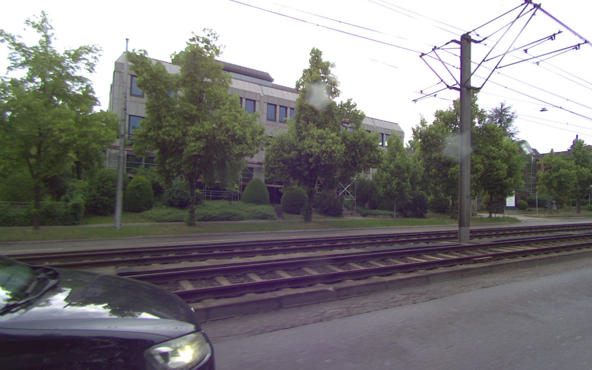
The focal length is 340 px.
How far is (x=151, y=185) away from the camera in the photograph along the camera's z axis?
88.6 ft

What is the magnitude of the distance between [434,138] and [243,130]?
800 inches

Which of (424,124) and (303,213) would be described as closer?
(303,213)

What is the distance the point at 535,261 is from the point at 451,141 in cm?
2505

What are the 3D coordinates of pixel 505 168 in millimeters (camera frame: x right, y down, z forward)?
(20400, -1533, 33769)

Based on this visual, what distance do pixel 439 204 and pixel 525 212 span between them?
510 inches

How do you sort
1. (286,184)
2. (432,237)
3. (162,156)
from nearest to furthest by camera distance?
(432,237) → (162,156) → (286,184)

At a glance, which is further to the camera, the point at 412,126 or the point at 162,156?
the point at 412,126

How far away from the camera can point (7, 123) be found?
50.7 feet

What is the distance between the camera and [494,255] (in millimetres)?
9038

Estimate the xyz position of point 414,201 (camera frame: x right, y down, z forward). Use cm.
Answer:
(1186, 156, 3456)

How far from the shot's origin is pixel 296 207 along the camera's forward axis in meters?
29.7

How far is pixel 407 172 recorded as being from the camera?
27.3 m

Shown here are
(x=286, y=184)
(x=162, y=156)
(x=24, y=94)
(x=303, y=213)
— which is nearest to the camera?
(x=24, y=94)

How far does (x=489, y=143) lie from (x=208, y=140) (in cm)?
2559

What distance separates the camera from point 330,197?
30721 millimetres

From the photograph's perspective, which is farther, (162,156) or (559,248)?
(162,156)

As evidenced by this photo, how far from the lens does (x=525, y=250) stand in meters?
9.68

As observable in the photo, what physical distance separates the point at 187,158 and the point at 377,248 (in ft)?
37.3

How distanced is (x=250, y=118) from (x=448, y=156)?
20525mm

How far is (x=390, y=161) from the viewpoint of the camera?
27861 mm

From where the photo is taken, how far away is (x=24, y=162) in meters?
15.9

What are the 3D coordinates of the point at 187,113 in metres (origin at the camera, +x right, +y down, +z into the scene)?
(-5.78, -3.64, 18.34)
